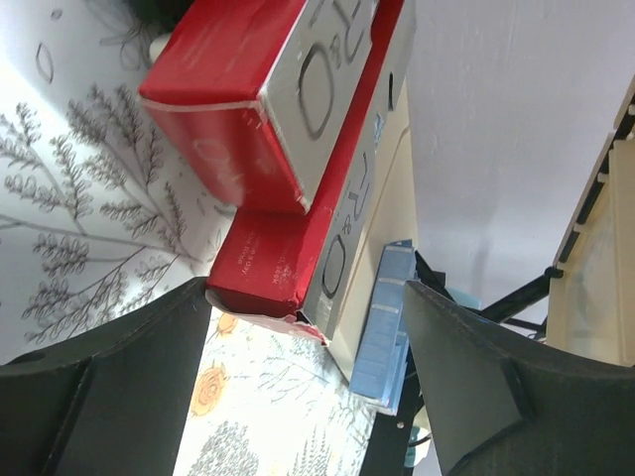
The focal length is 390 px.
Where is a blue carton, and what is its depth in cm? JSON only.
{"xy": [378, 376], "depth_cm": 35.6}
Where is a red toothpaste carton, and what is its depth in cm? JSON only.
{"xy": [252, 81], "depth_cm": 9.0}
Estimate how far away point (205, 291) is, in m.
0.138
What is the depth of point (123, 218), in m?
0.144
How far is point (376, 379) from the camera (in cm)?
35.5
